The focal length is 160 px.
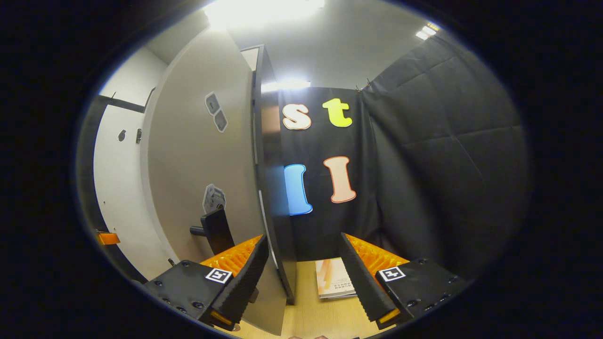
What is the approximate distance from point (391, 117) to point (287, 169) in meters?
0.712

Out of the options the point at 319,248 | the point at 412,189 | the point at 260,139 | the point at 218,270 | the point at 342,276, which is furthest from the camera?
the point at 319,248

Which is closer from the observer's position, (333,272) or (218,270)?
(218,270)

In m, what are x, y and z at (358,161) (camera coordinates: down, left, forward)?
(-0.087, -0.372, 0.963)

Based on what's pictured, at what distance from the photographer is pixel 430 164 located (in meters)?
0.498

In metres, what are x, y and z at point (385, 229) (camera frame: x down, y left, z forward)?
(0.423, -0.540, 0.821)

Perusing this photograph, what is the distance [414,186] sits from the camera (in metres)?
0.622

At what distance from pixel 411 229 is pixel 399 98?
0.826m

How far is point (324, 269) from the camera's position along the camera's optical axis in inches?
21.61

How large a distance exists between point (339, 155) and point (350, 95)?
633 mm

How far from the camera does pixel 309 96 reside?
3.196 ft

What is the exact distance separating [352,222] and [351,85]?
1.395 metres

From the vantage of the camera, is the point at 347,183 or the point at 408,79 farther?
the point at 347,183

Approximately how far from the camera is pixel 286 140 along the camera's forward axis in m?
0.863

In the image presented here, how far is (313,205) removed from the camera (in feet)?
2.764

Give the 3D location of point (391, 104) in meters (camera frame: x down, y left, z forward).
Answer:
(-0.472, -0.534, 0.704)

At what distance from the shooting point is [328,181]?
2.909 feet

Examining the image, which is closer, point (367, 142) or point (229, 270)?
point (229, 270)

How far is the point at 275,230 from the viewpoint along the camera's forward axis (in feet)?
1.030

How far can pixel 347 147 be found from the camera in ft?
3.145

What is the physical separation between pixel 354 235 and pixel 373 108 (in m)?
1.028

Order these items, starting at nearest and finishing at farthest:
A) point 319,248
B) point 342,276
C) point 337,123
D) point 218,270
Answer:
point 218,270 → point 342,276 → point 319,248 → point 337,123

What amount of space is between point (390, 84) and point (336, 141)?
583 millimetres
